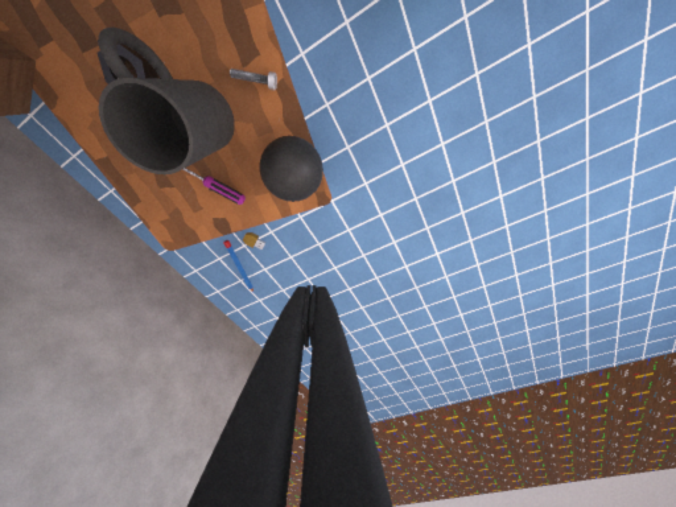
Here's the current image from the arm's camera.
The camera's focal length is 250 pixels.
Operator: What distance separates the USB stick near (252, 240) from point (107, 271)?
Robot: approximately 49.4 centimetres
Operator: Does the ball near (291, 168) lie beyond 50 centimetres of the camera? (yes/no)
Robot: no
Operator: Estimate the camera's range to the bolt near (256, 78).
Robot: approximately 24.7 centimetres
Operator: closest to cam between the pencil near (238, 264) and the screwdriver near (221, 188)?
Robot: the screwdriver
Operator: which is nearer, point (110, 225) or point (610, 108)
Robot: point (610, 108)
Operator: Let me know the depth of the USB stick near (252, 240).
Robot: approximately 35.0 centimetres
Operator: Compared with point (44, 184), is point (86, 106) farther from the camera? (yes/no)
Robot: no
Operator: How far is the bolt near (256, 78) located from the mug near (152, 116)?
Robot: approximately 10.6 centimetres
